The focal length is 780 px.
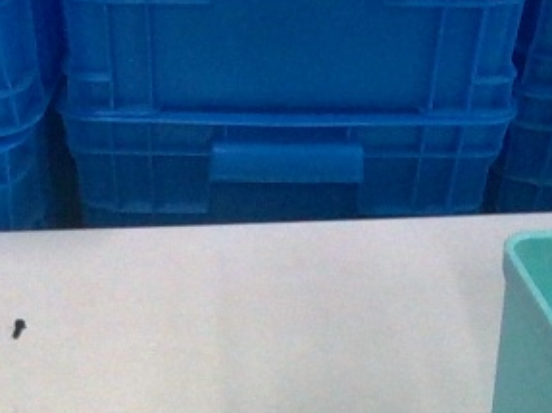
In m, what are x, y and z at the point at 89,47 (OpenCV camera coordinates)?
(-0.121, -0.103, 0.498)

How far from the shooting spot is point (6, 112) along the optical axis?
1.556ft

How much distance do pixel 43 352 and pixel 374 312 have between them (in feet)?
0.60

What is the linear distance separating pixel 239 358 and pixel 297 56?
20.2 centimetres

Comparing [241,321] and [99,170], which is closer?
[241,321]

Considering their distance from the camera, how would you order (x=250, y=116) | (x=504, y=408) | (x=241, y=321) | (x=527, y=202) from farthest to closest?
(x=527, y=202), (x=250, y=116), (x=241, y=321), (x=504, y=408)

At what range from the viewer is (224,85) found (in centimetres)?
51.8

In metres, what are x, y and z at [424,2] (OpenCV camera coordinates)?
(0.092, -0.128, 0.489)

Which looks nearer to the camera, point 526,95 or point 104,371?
point 104,371

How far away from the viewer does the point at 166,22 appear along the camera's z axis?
19.28 inches

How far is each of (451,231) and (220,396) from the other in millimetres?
201

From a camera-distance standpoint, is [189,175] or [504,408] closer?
[504,408]

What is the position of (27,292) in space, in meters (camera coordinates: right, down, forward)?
(-0.145, 0.050, 0.453)

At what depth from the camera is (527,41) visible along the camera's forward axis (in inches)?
22.33

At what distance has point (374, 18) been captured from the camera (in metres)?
0.49

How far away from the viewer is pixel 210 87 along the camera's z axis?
1.697 ft

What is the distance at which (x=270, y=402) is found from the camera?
39.3 centimetres

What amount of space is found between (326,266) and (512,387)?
0.16m

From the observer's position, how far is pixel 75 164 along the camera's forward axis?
549 mm

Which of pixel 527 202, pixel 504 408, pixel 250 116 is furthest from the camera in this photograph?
pixel 527 202

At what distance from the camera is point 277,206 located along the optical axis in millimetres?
567

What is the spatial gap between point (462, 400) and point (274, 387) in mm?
93

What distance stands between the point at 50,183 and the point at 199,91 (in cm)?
13.0
